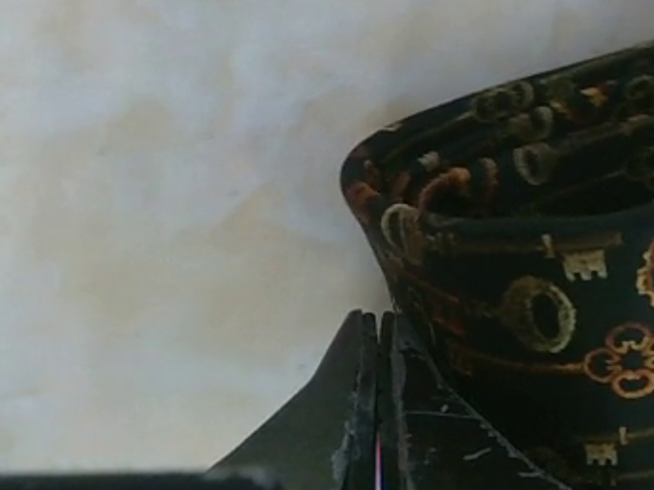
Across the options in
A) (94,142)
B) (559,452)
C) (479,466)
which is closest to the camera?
(479,466)

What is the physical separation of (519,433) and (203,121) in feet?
0.27

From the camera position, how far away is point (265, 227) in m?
0.16

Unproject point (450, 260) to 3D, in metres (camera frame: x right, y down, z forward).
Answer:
(0.016, 0.002, 0.108)

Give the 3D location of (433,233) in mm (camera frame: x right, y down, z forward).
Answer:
(15, -2, 111)

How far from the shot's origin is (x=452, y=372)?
4.50 inches

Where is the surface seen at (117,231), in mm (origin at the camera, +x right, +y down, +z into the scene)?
(-39, -3, 157)

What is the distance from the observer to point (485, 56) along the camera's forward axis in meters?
0.15

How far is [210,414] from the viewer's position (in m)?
0.17

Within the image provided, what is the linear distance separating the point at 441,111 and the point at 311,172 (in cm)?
2.7

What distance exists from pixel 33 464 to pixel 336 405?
0.10m

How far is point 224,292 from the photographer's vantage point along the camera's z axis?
0.16 m

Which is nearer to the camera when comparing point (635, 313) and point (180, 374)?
point (635, 313)

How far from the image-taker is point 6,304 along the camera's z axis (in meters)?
0.16

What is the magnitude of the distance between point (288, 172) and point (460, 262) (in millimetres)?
58

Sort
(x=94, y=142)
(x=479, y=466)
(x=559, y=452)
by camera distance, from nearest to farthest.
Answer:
(x=479, y=466), (x=559, y=452), (x=94, y=142)

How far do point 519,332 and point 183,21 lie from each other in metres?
0.08

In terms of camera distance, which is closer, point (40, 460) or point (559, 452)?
point (559, 452)

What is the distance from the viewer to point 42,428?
0.17 meters

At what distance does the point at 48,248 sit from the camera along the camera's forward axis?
156mm

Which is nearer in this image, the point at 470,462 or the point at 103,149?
the point at 470,462

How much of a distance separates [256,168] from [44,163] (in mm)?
38

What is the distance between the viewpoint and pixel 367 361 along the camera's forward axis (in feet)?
0.37
